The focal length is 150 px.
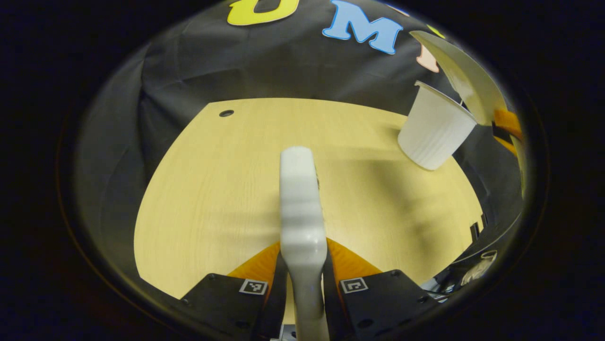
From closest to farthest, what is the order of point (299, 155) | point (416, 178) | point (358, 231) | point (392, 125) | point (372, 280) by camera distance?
point (372, 280)
point (299, 155)
point (358, 231)
point (416, 178)
point (392, 125)

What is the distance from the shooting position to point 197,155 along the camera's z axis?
1.126 feet

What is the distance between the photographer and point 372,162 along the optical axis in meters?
0.371

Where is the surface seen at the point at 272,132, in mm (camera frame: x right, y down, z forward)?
(-81, -133, 417)

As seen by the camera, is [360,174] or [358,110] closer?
[360,174]

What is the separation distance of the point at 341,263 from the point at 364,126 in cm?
52.0

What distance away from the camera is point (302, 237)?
0.343ft

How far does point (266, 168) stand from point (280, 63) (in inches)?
20.03

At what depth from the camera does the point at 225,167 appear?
0.322 metres

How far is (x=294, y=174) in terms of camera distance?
5.44 inches

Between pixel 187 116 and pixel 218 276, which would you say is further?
pixel 187 116

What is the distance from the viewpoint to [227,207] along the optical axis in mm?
260

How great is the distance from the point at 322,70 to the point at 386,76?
318 millimetres

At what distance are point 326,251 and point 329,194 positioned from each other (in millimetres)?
200

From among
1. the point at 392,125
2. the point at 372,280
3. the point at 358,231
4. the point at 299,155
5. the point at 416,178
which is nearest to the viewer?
the point at 372,280

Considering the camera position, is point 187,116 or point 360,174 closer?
point 360,174

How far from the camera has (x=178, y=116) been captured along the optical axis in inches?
22.63

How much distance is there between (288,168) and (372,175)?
0.902ft

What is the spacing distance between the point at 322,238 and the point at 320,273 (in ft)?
0.109

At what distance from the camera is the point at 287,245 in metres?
0.103

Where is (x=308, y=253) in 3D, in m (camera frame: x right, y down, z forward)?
(0.006, 0.067, 0.098)

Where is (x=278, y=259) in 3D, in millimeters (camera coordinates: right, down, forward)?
(-18, 78, 101)

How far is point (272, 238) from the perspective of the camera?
229 mm
